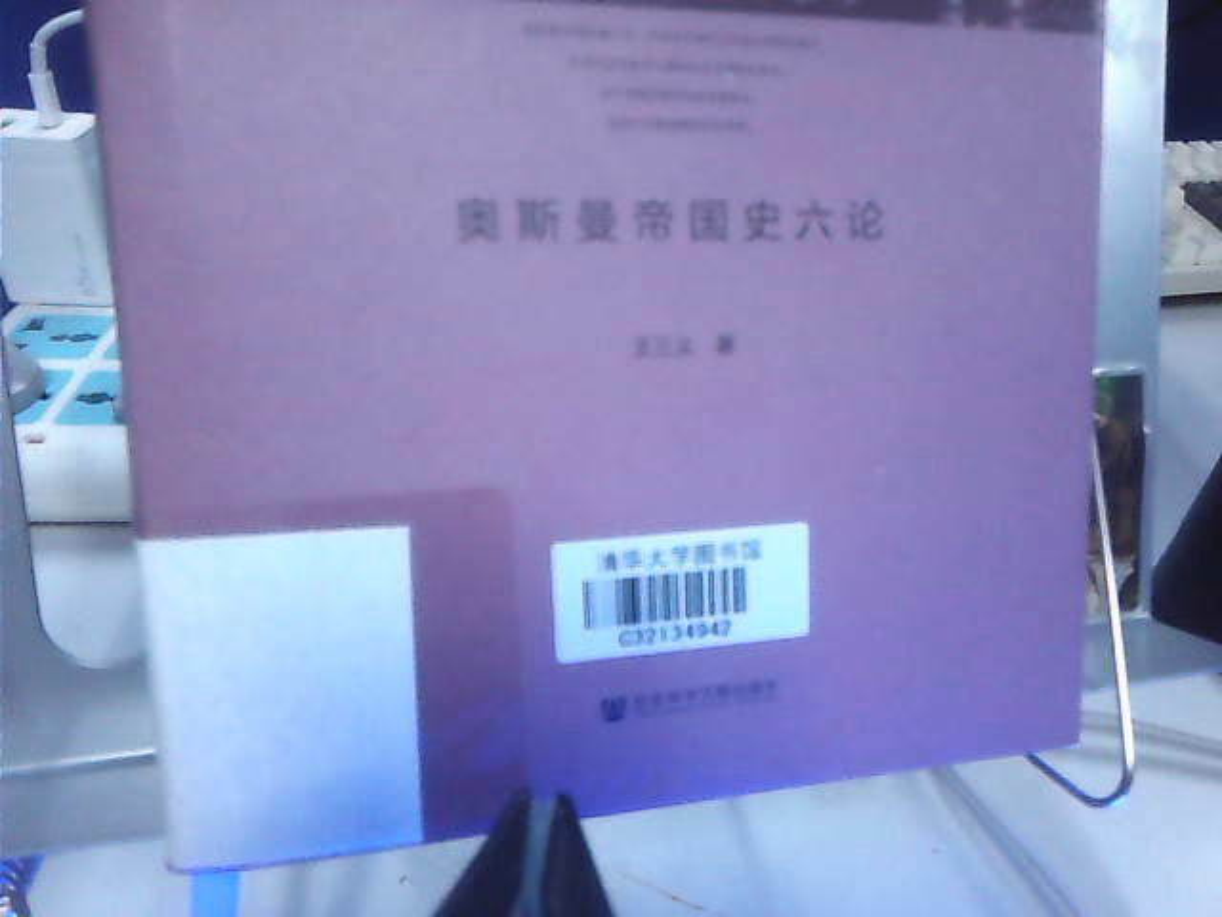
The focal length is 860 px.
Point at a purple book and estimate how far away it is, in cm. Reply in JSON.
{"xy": [611, 381], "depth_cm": 12.6}
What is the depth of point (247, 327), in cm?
11.4
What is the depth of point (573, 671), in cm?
13.0
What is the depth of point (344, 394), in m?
0.118
